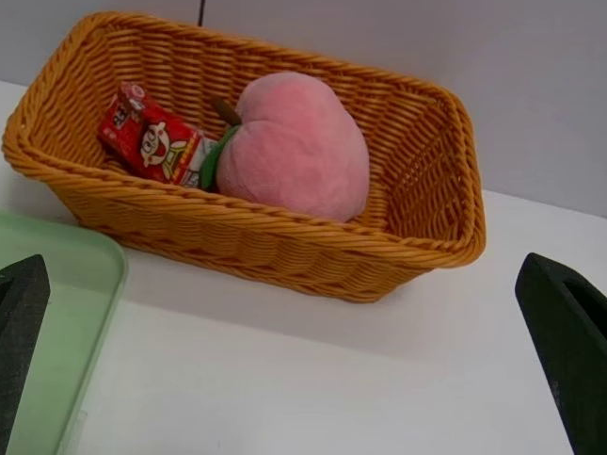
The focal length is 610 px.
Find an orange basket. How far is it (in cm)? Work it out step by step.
Location: (279, 250)
Opposite edges: (18, 105), (484, 214)
Size in pixels = √((484 − 18)² + (214 − 105)²) = 479 px
Actual size ≈ 29.2 cm
Depth = focal length × actual size ÷ size in pixels = 610 × 29.2 ÷ 479 = 37.2 cm
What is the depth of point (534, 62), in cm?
45.3
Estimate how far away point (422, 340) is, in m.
0.414
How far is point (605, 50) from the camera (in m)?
0.439
